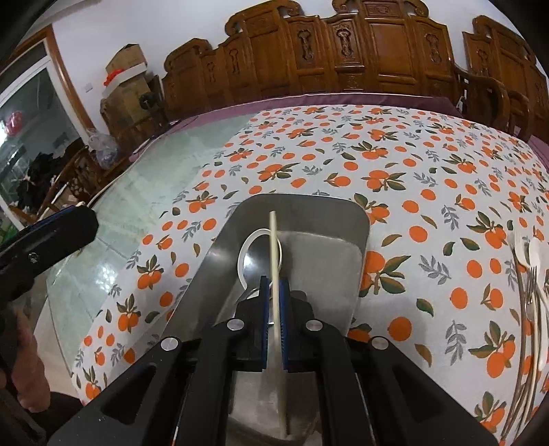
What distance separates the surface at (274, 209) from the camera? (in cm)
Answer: The camera sees the surface at (274, 209) at a depth of 20.6 centimeters.
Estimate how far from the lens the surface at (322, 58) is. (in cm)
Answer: The range from the camera to the surface at (322, 58) is 82.2 centimeters.
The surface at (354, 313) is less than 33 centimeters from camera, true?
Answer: Yep.
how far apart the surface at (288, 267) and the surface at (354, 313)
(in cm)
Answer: The surface at (288, 267) and the surface at (354, 313) sit about 7.7 centimeters from each other.
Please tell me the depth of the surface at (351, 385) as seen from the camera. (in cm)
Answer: The distance from the camera to the surface at (351, 385) is 4.7 centimeters.
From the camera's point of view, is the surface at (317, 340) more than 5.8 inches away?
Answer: Nope.
